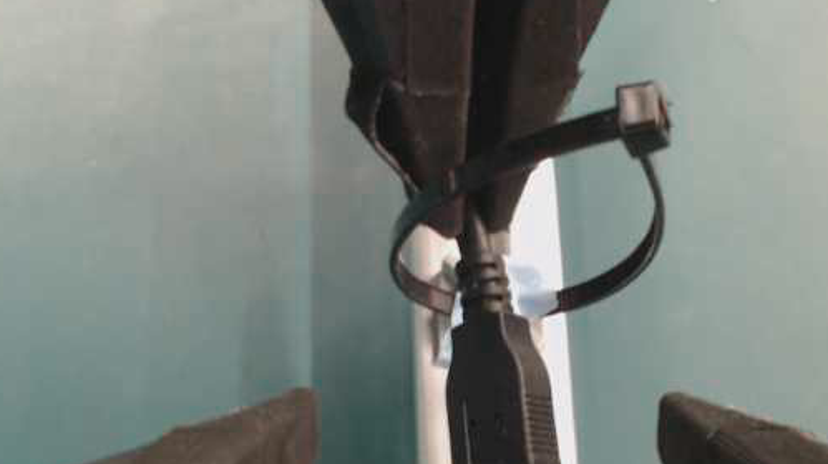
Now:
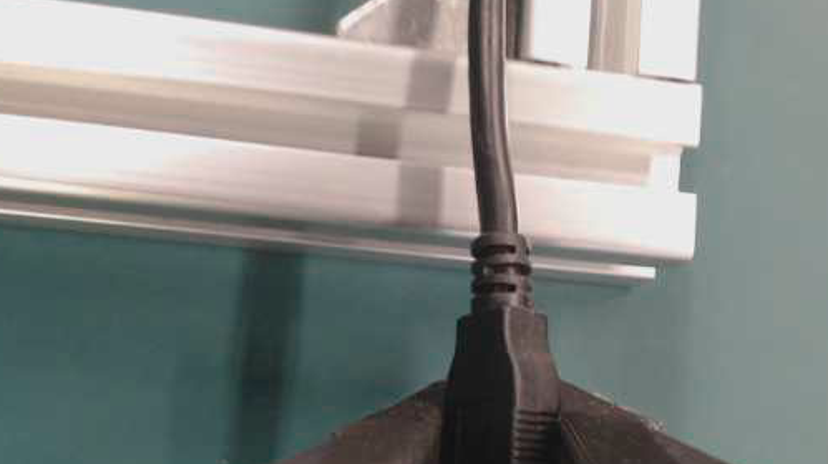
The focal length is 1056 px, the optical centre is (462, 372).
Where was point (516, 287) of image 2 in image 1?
moved
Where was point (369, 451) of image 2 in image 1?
on the gripper
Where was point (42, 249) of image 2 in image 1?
out of view
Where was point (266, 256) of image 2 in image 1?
out of view
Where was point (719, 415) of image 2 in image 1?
out of view
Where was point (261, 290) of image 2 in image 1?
out of view
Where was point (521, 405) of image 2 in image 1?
moved
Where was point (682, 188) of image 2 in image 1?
out of view
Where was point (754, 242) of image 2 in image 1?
out of view
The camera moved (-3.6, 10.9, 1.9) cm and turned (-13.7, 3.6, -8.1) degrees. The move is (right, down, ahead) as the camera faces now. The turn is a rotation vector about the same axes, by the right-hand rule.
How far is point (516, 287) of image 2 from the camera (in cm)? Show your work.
In image 1: it moved, so can't triangulate
Depth by eye ~ 15.4 cm
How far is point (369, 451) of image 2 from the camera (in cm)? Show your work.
In image 1: it moves with the camera, so can't triangulate
Depth by eye ~ 11.3 cm
